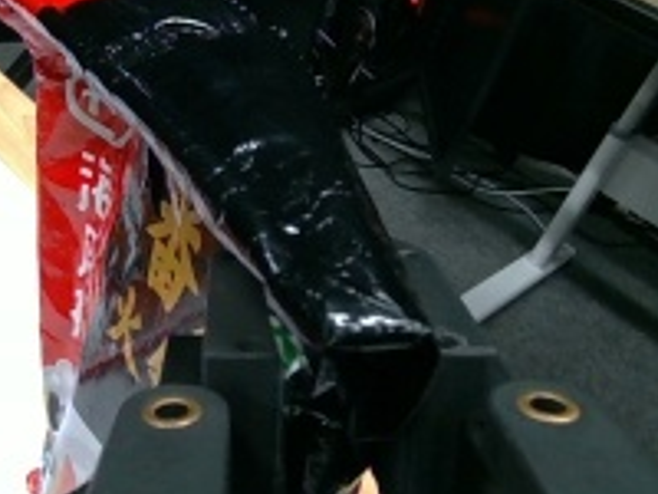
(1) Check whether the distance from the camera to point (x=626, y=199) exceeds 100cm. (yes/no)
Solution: yes
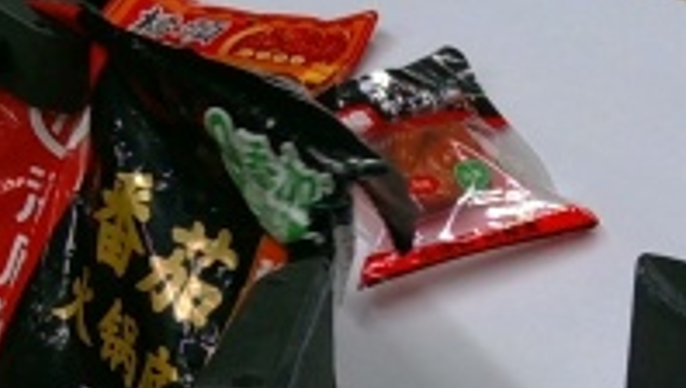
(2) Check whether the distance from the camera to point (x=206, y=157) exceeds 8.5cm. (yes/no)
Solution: yes
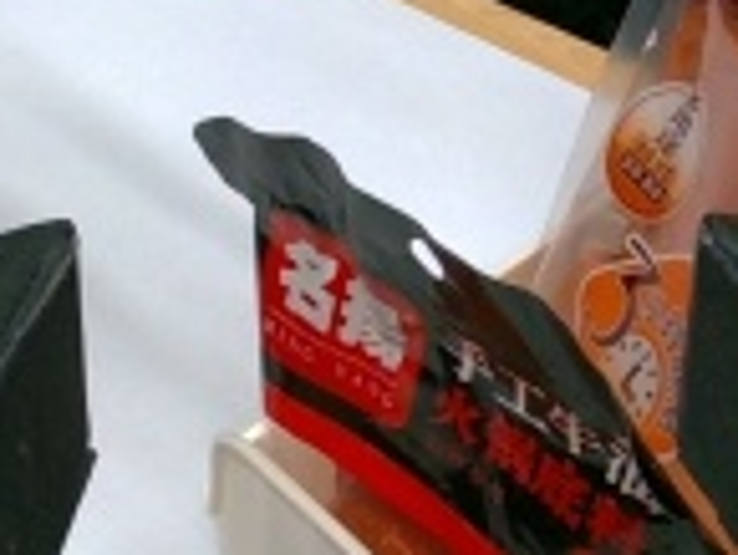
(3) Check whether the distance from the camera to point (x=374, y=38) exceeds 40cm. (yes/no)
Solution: yes
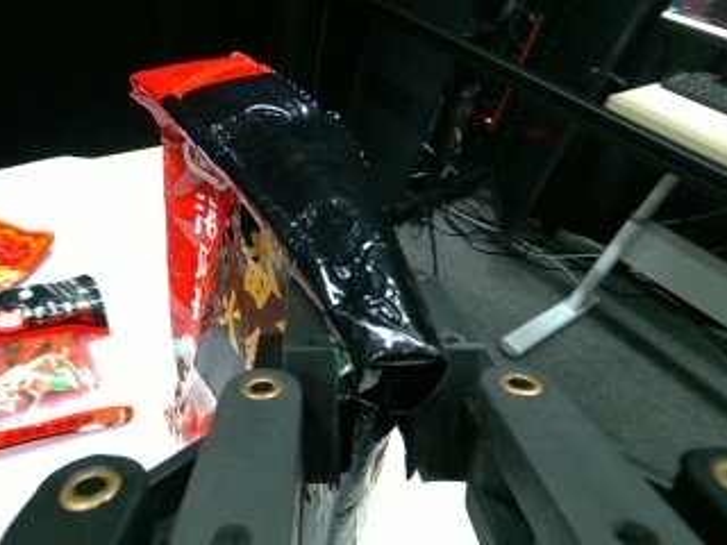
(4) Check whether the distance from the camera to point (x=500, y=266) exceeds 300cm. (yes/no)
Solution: no
